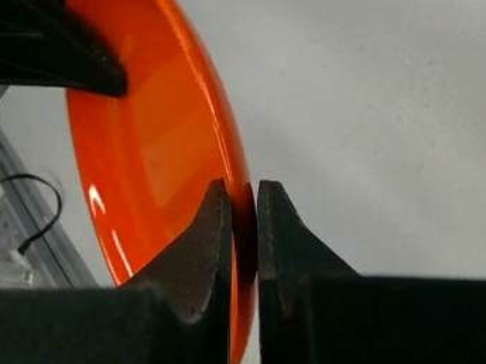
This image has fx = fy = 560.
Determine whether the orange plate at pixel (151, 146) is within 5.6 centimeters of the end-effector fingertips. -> No
